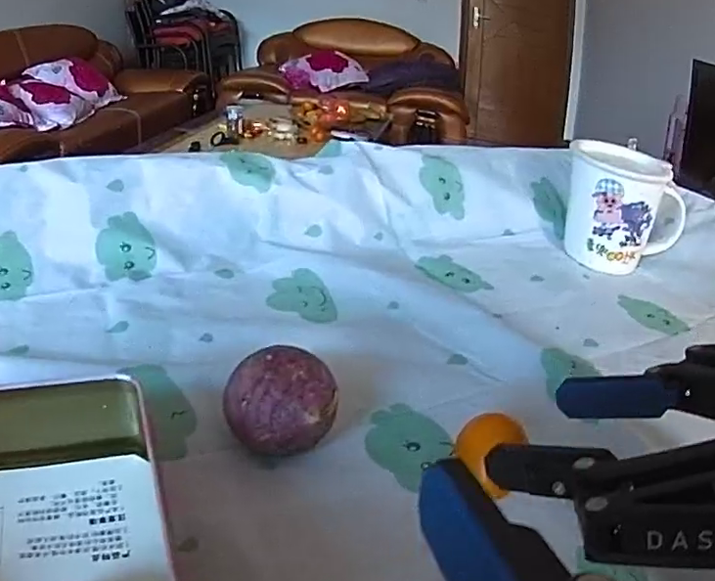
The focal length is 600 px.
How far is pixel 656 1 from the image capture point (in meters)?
2.854

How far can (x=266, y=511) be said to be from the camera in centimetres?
23.3

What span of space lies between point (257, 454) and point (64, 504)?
0.090 metres

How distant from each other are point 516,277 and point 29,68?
3.082 meters

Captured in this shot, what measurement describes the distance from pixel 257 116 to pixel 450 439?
2.258m

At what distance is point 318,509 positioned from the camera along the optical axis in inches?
9.38

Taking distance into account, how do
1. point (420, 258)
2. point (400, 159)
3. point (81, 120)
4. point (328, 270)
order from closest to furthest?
1. point (328, 270)
2. point (420, 258)
3. point (400, 159)
4. point (81, 120)

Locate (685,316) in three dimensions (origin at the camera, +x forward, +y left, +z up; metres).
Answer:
(0.442, -0.275, -0.019)

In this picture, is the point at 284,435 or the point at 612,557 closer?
the point at 612,557

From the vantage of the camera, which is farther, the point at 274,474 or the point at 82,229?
the point at 82,229

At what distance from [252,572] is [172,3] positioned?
4.435 metres

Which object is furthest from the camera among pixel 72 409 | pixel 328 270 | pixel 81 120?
pixel 81 120

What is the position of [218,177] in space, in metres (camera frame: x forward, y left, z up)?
(0.457, 0.107, 0.089)

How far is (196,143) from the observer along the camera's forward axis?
6.558 ft

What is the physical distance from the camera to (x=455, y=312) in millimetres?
390

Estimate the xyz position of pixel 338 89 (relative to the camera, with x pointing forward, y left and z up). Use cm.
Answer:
(345.4, 7.2, 119.5)

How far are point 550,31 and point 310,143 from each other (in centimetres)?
292.1

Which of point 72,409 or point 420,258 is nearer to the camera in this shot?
point 72,409

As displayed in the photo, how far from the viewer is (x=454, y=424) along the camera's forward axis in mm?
300

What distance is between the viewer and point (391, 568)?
0.215 metres

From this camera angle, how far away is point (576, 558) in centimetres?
22.7

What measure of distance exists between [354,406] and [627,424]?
0.155 meters

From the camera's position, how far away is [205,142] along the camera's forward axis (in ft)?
6.606
